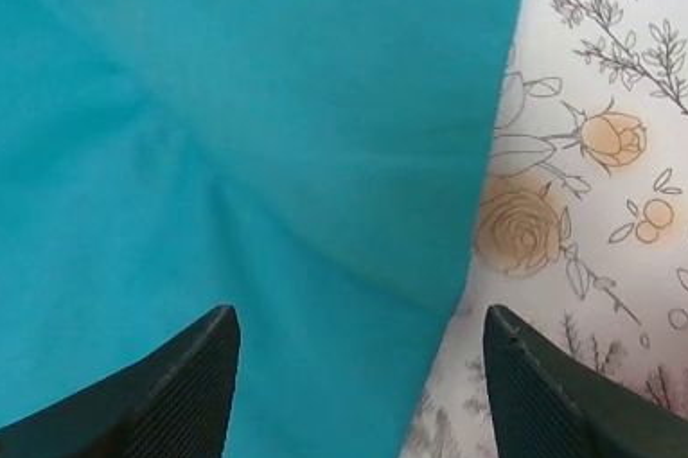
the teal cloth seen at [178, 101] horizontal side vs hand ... left
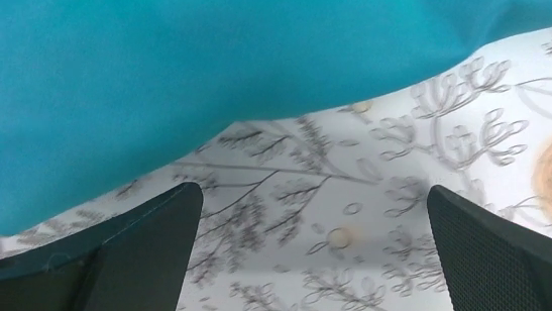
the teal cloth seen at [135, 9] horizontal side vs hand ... left
